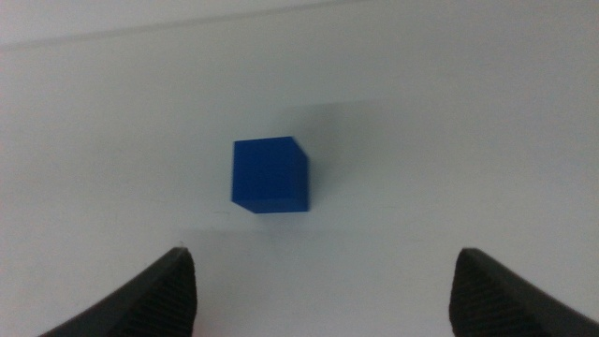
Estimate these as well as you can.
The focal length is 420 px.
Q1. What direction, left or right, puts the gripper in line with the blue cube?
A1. left

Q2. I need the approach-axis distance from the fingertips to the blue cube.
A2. roughly 7.9 inches

